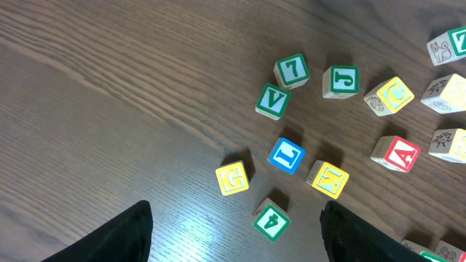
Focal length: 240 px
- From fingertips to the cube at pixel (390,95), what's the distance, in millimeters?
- Roughly 238 millimeters
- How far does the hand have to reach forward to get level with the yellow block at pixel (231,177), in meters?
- Roughly 0.136 meters
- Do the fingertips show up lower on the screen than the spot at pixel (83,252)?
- No
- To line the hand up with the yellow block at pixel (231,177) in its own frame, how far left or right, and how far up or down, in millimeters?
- 2 millimeters left; 85 millimeters down
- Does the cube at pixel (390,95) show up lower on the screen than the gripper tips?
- No
